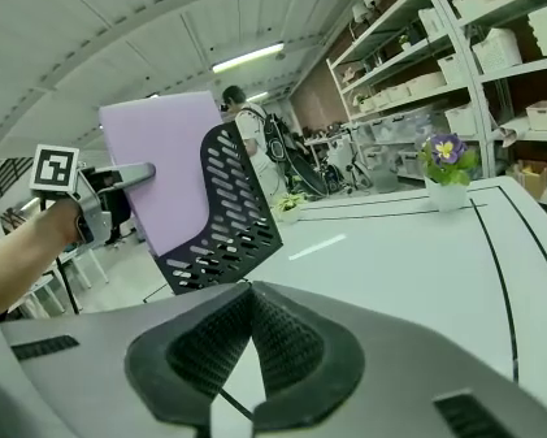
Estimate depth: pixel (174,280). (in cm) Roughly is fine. 33 centimetres
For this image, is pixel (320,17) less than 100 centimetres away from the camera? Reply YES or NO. NO
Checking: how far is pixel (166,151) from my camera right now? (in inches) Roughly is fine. 13 inches
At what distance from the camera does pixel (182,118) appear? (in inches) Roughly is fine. 13 inches
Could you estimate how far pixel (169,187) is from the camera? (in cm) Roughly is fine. 32 centimetres
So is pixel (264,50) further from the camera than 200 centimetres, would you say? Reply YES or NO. YES
